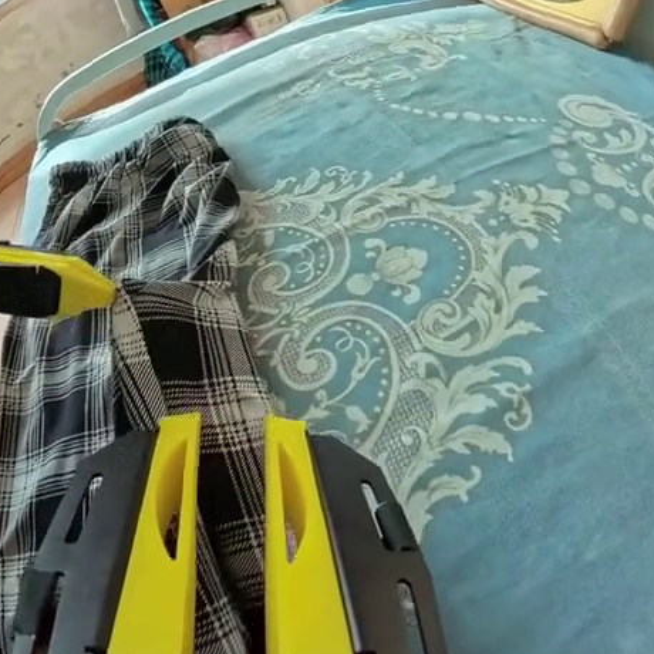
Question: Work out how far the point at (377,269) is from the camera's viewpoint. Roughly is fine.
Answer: Around 255 mm.

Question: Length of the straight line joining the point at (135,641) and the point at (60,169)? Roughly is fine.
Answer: Around 447 mm.

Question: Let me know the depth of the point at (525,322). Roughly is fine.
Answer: Around 218 mm.

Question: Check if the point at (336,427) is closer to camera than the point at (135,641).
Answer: Nope.

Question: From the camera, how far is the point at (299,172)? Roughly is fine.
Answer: Around 330 mm.

